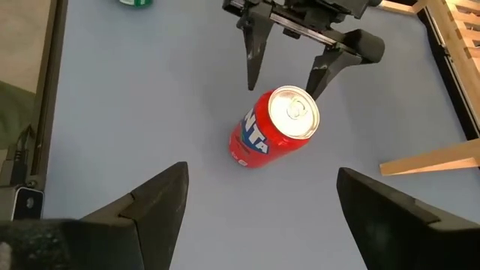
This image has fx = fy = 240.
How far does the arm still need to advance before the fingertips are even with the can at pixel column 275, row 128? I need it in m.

Along the gripper's pointing direction, the can at pixel column 275, row 128 lies ahead of the fingertips by 0.119m.

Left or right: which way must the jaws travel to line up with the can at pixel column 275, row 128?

The can at pixel column 275, row 128 is positioned to the gripper's right.

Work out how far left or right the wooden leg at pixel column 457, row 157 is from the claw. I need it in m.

For the fingers to line up with the wooden leg at pixel column 457, row 157, the hand should shift 0.254m to the right.

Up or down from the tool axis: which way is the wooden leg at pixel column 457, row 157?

In gripper coordinates, pointing straight at the wooden leg at pixel column 457, row 157 requires the gripper to move down.

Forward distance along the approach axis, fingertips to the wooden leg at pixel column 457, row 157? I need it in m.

The forward distance from the fingertips along the gripper's pointing direction to the wooden leg at pixel column 457, row 157 is 0.173m.

